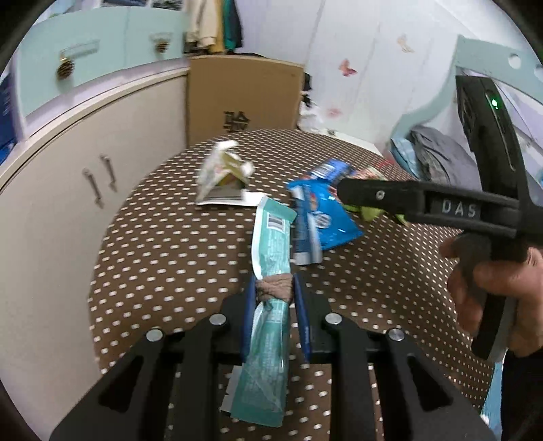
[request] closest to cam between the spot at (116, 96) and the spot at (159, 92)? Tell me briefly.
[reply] The spot at (116, 96) is the nearer one.
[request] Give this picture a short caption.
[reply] Gripper holding a teal wrapper over polka dots
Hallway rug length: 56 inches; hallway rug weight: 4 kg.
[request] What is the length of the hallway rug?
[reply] 56 inches
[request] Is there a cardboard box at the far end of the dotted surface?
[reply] Yes, a brown cardboard box stands there.
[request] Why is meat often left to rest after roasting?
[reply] Resting helps the meat keep more of its juices when it is sliced.
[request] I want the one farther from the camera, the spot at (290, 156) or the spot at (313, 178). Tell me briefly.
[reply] The spot at (290, 156) is further away.
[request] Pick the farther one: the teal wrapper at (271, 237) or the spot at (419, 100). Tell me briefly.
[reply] The spot at (419, 100) is further.
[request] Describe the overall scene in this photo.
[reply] A brown surface with pale polka dots holds several crumpled or folded wrappers, with a teal one held upright between the dark jaws of a gripper. A cardboard box stands at the far end, and pale cabinet fronts are on the left. On the right, a hand grips a black device labelled Canon.
